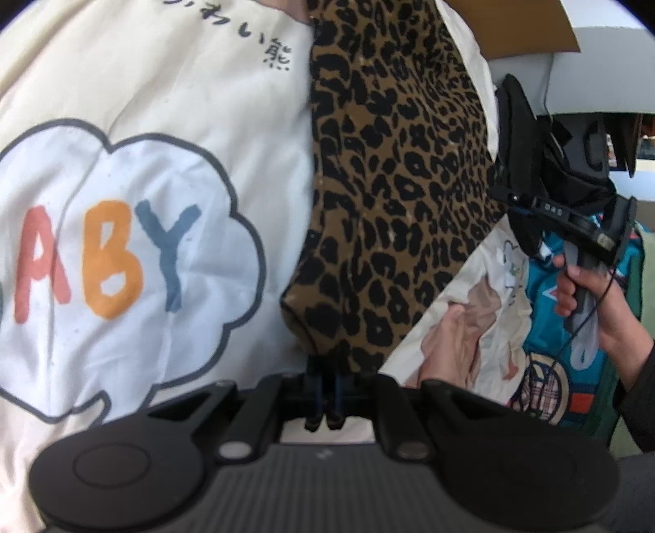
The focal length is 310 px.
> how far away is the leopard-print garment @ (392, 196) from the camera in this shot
Maybe 19.7 centimetres.
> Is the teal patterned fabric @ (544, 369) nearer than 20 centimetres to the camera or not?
nope
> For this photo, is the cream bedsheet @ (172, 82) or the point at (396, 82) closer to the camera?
The cream bedsheet @ (172, 82), it seems.
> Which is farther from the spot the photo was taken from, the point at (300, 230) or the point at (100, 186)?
the point at (300, 230)
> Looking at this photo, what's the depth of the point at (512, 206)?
Close to 30.7 centimetres.
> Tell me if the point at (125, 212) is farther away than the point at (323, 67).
nope
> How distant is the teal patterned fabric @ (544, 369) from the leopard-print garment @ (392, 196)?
Straight line: 50.6 centimetres.
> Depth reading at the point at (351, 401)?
Around 9.4 centimetres.
